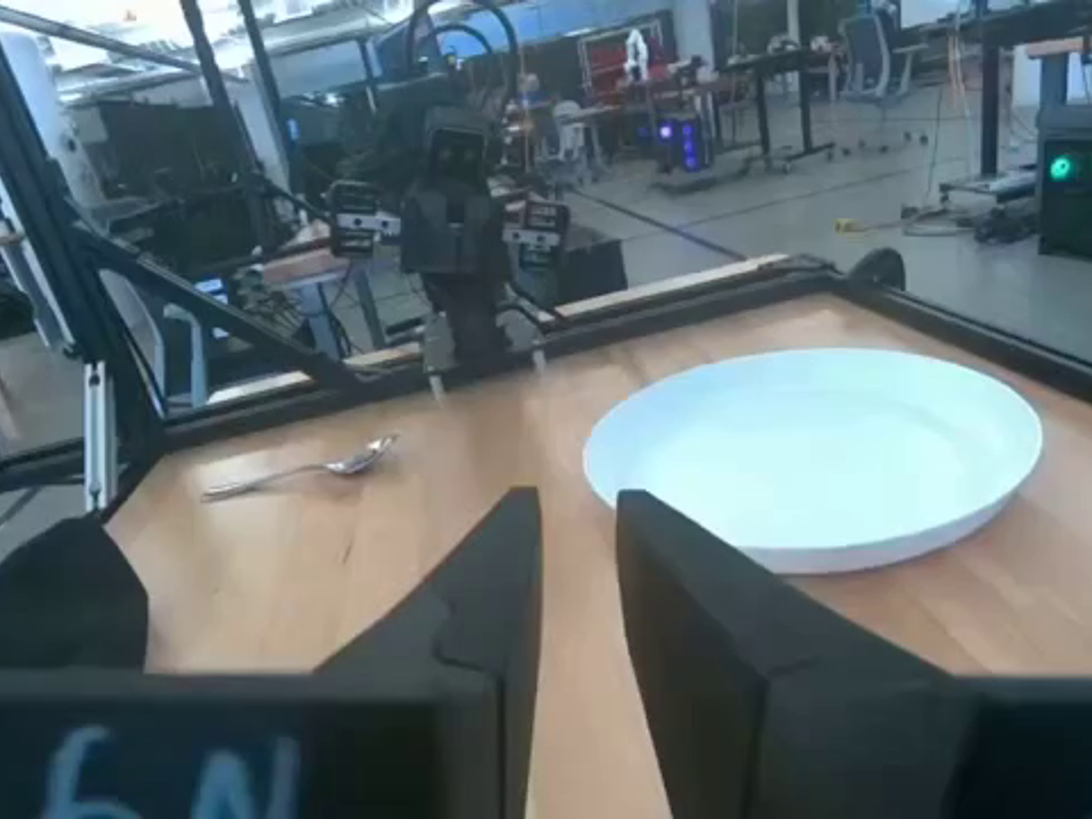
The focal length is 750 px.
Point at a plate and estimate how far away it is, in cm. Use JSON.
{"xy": [840, 456], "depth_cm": 46.7}
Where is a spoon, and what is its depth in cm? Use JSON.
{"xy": [349, 467], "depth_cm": 61.8}
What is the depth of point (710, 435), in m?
0.530
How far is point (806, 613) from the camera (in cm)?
7.0
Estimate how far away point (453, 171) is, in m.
0.581
